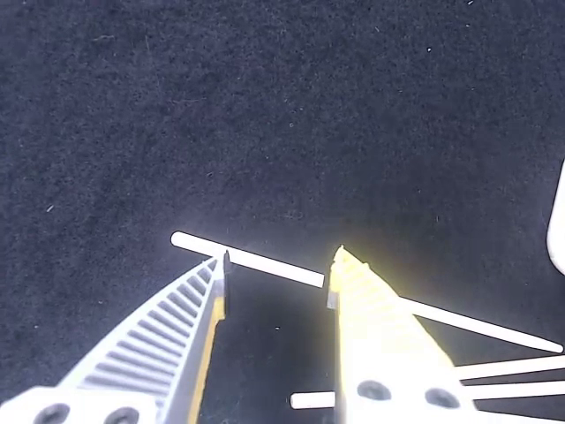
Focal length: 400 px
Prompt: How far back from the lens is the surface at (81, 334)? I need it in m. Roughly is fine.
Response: 0.15 m

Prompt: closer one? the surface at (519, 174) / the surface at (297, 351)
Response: The surface at (297, 351)

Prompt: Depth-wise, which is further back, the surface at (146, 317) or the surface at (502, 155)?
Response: The surface at (502, 155)

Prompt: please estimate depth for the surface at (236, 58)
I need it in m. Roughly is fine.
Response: 0.18 m

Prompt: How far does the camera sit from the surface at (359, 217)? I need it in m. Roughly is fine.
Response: 0.18 m

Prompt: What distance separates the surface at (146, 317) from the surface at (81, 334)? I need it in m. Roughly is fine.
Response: 0.07 m

